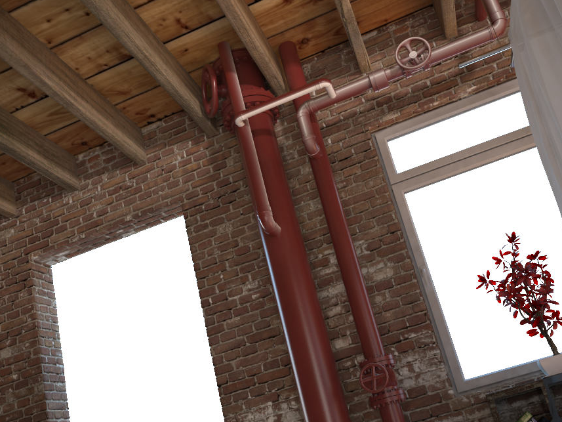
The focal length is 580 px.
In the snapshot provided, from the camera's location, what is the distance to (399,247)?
11.6ft

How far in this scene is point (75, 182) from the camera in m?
4.50

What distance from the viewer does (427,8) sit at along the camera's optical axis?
402 centimetres

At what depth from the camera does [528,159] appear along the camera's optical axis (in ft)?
11.6

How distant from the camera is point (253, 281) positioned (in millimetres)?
3803

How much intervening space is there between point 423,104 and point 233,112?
1.22 meters

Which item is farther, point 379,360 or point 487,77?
point 487,77

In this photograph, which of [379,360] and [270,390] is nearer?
[379,360]

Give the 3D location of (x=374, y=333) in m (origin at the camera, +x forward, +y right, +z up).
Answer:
(3.19, 0.53, -0.69)

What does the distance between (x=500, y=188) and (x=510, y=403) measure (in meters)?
1.30

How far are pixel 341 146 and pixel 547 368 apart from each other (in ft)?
6.24

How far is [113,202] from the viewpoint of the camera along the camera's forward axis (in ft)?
14.4

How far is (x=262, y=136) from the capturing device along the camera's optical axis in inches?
149

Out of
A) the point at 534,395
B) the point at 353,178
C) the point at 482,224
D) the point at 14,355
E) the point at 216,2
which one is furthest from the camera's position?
the point at 14,355

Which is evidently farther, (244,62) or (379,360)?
(244,62)

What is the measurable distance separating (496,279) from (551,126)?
1664mm

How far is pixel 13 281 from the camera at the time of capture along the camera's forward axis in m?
4.47

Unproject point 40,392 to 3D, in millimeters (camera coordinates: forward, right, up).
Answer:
(4089, -1696, -1285)

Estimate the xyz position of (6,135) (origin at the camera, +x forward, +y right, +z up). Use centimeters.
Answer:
(396, -178, 48)

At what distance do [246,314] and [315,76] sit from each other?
172 cm

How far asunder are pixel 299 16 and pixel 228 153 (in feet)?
3.36

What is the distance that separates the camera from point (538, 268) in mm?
3309

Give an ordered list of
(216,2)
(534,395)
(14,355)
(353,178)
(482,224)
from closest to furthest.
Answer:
(534,395), (216,2), (482,224), (353,178), (14,355)
